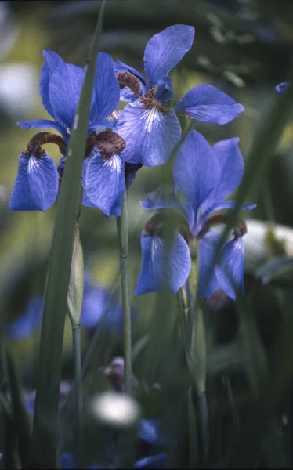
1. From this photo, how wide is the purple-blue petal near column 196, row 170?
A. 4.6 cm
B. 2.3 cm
B.
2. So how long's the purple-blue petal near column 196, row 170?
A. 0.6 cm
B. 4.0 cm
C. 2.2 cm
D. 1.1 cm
B.
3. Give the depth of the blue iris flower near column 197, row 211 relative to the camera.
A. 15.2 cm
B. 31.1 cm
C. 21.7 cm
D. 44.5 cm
D.
